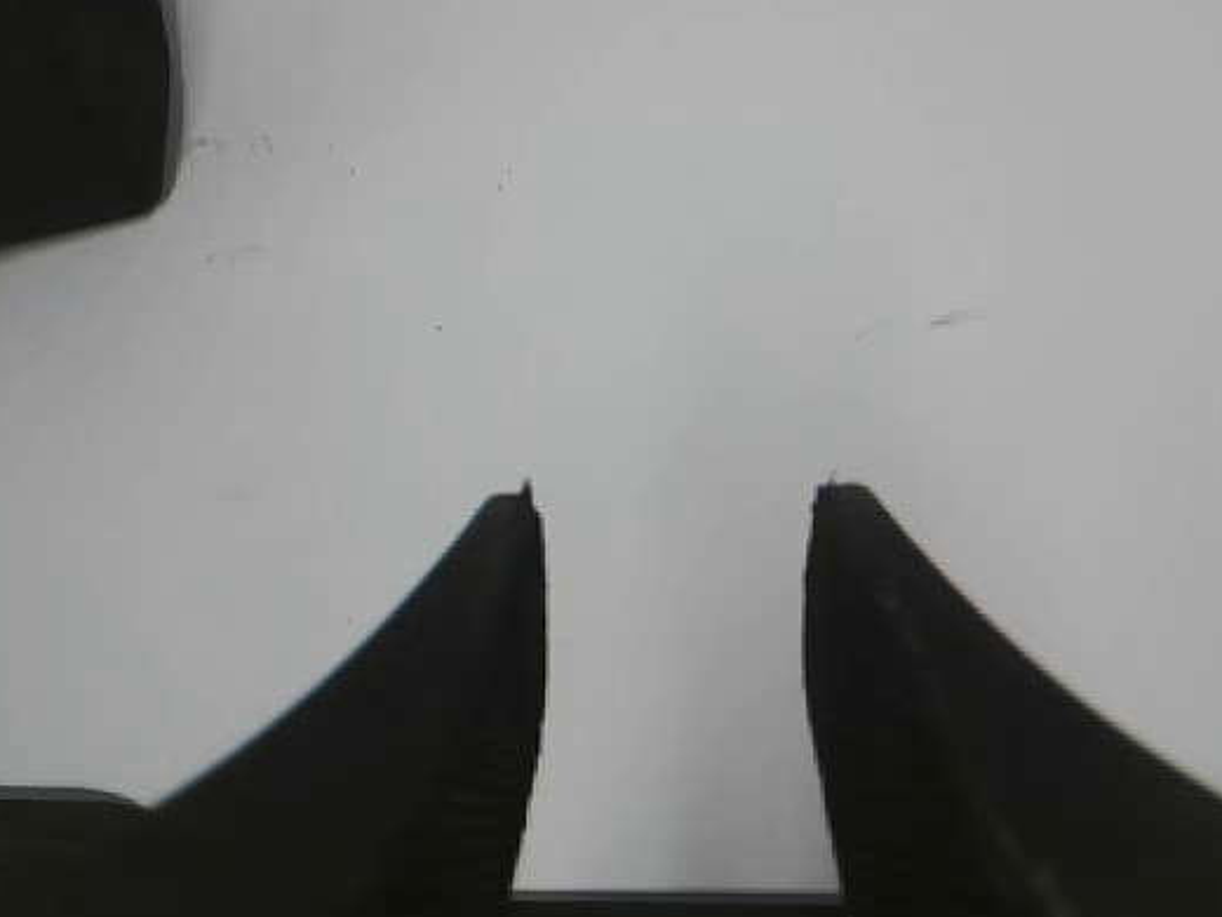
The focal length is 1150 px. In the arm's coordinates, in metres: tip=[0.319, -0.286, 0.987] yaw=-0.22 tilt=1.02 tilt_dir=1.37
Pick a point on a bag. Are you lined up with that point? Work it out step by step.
Bag: pixel (29, 36)
Spot straight below the gripper: (689, 910)
Offset right in the image ≈ -0.199 m
Offset up in the image ≈ 0.234 m
Image right, in the arm's axes = (cos(yaw), sin(yaw)) = (cos(-0.22), sin(-0.22)) = (0.976, -0.218)
Image up, in the arm's axes = (-sin(yaw), cos(yaw)) = (0.218, 0.976)
Move = offset right * image right + offset up * image up = -0.199 * (0.976, -0.218) + 0.234 * (0.218, 0.976) = (-0.143, 0.272) m
Goal = tip + move = (0.319, -0.286) + (-0.143, 0.272) = (0.176, -0.014) m
Length of the move = sqrt((-0.143)^2 + 0.272^2) = 0.307 m
Lined up (within 0.02 m)? 0.307 >= 0.02, so no
